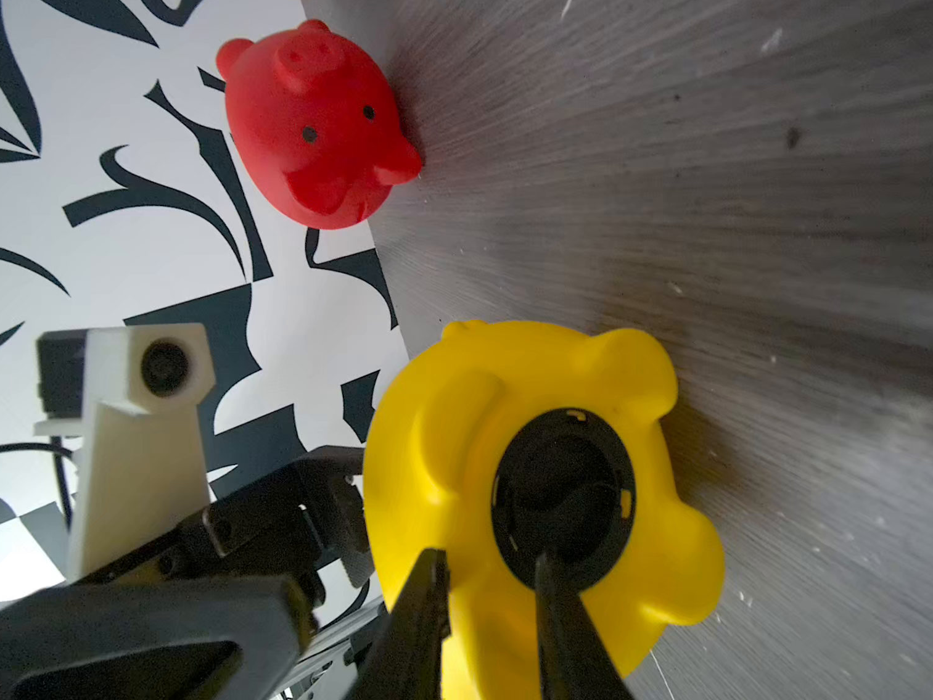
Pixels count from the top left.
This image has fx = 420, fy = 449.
> gripper has to go left to reach the red pig? (yes/no)
yes
> Looking at the wrist camera feed, what's the up/down separation between the red pig and the gripper's pointing line? A rough figure will do.
69mm up
> From the tips of the fingers, how far forward along the approach axis is the red pig? A rough figure will do.
192mm
